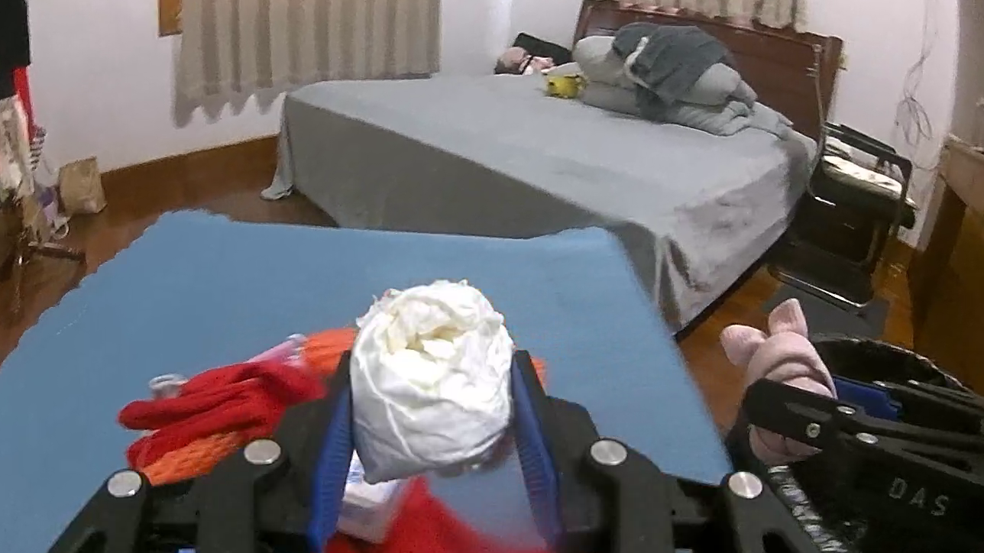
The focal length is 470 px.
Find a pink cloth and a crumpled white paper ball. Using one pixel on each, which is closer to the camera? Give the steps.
Pink cloth: pixel (784, 355), depth ≈ 13.8 cm
Crumpled white paper ball: pixel (433, 370), depth ≈ 11.2 cm
Comparison: 11.2 < 13.8
Closer to the camera: crumpled white paper ball
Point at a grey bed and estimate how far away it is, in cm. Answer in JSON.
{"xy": [548, 156], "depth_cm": 103.9}
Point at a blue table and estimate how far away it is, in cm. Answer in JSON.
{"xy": [51, 363], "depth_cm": 30.0}
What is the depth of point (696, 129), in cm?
156.7
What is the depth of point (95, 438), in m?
0.244
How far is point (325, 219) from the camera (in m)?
1.838
